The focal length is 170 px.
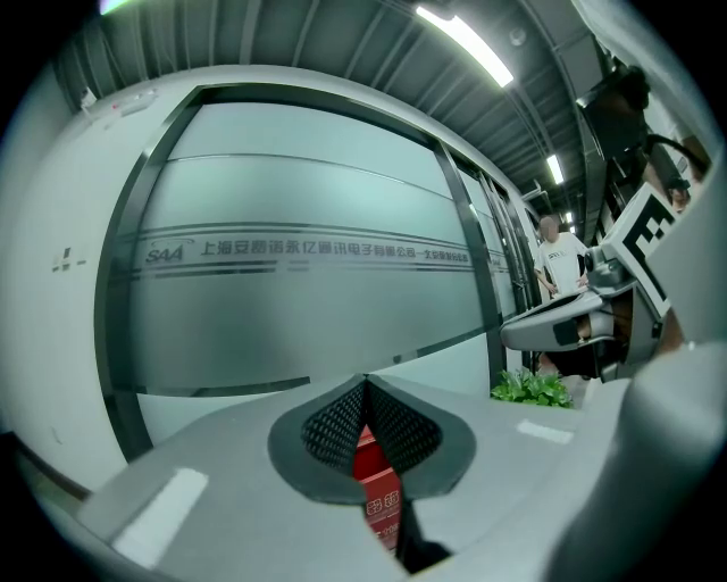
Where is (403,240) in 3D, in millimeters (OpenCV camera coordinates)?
(221, -265, 895)

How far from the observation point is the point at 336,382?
0.311 feet

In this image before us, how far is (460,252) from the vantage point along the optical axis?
1111 mm

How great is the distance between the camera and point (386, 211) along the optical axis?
88.8 centimetres

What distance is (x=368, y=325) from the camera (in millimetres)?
715

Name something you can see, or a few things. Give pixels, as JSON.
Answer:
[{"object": "box", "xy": [372, 465]}]

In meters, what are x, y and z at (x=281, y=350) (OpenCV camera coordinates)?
(-0.291, 0.218, 0.558)

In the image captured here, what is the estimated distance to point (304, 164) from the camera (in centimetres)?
73.7

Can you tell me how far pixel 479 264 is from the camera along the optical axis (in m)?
1.13

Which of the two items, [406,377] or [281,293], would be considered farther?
[406,377]

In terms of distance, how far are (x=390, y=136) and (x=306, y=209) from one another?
106.9cm

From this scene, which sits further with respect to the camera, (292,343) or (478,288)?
(478,288)

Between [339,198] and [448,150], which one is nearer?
[339,198]

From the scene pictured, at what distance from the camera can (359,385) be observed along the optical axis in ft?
0.31

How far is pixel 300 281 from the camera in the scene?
0.64 metres

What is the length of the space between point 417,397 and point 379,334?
673mm

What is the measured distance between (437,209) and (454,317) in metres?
0.76

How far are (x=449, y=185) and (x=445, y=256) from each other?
76.0 cm
